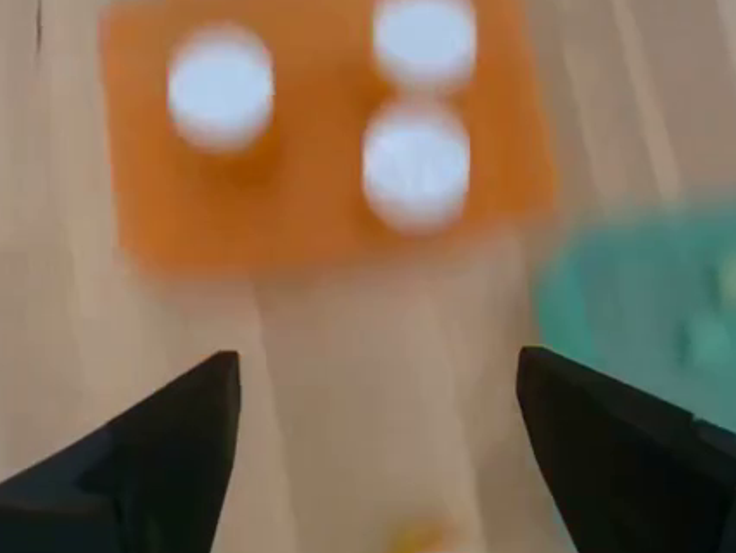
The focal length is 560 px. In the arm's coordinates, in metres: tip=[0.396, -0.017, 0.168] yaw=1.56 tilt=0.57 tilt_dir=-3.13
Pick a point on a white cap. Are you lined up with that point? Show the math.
White cap: pixel (222, 71)
Spot straight below the gripper: (357, 391)
Gap right in the image ~ -0.058 m
Gap up in the image ~ 0.129 m
Image right, in the arm's axes = (cos(yaw), sin(yaw)) = (cos(1.56), sin(1.56)) = (0.011, 1.000)
Image up, in the arm's axes = (-sin(yaw), cos(yaw)) = (-1.000, 0.011)
Move = gap right * image right + gap up * image up = -0.058 * (0.011, 1.000) + 0.129 * (-1.000, 0.011) = (-0.130, -0.057) m
Goal = tip + move = (0.396, -0.017) + (-0.130, -0.057) = (0.266, -0.074) m
Length of the move = sqrt((-0.130)**2 + (-0.057)**2) = 0.142 m
Lined up (within 0.02 m)? 0.142 >= 0.02, so no
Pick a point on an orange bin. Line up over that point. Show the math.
Orange bin: pixel (211, 222)
Spot straight below the gripper: (357, 391)
Gap right in the image ~ -0.076 m
Gap up in the image ~ 0.087 m
Image right, in the arm's axes = (cos(yaw), sin(yaw)) = (cos(1.56), sin(1.56)) = (0.011, 1.000)
Image up, in the arm's axes = (-sin(yaw), cos(yaw)) = (-1.000, 0.011)
Move = gap right * image right + gap up * image up = -0.076 * (0.011, 1.000) + 0.087 * (-1.000, 0.011) = (-0.088, -0.075) m
Goal = tip + move = (0.396, -0.017) + (-0.088, -0.075) = (0.308, -0.092) m
Length of the move = sqrt((-0.088)**2 + (-0.075)**2) = 0.116 m
Already lined up (within 0.02 m)? 0.116 >= 0.02, so no
